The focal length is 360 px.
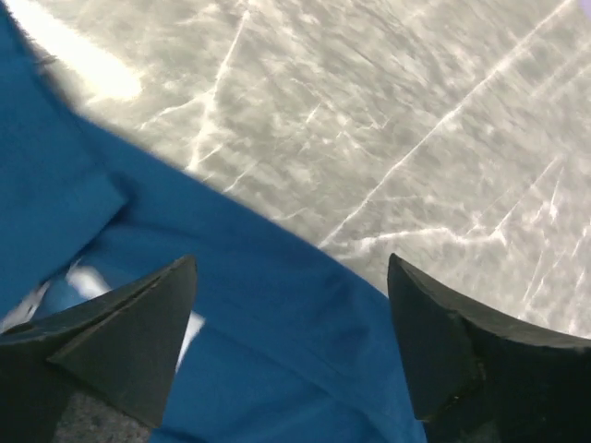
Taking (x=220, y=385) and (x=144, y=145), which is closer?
(x=144, y=145)

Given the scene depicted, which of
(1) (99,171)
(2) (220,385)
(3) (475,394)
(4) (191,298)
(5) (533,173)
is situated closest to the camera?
(3) (475,394)

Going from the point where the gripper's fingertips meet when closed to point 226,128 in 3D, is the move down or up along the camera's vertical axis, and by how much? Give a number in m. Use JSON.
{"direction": "up", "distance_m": 0.076}

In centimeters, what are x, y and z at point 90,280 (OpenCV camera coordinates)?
(-12.9, 3.7, 22.0)

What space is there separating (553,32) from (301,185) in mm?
254

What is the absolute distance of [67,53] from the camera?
19.3 centimetres

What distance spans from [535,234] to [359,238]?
0.193 meters

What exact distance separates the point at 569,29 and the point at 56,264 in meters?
0.423

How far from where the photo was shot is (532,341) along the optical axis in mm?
65

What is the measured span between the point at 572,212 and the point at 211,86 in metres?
0.361

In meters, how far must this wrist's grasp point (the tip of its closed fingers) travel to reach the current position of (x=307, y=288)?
0.116

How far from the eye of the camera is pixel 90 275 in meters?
0.219

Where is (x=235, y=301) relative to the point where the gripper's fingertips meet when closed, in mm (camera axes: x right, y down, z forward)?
(-40, 37, 98)

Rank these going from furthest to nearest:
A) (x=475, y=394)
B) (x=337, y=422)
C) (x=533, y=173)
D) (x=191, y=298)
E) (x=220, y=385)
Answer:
1. (x=533, y=173)
2. (x=337, y=422)
3. (x=220, y=385)
4. (x=191, y=298)
5. (x=475, y=394)

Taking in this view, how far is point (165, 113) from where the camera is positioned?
0.216m

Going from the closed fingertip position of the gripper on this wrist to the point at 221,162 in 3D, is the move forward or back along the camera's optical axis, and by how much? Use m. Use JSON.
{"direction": "forward", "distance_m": 0.084}

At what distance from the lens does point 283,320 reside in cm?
26.2

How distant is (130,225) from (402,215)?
0.196 m

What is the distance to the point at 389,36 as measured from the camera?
0.831 ft

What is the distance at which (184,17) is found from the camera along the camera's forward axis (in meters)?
0.208

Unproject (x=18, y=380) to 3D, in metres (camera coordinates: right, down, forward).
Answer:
(-0.046, 0.026, 0.058)

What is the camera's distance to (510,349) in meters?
0.060

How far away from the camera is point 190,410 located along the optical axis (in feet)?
0.856

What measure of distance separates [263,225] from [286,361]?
0.106m

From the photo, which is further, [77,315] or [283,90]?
[283,90]

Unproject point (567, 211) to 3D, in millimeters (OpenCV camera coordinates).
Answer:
(262, -8, 356)
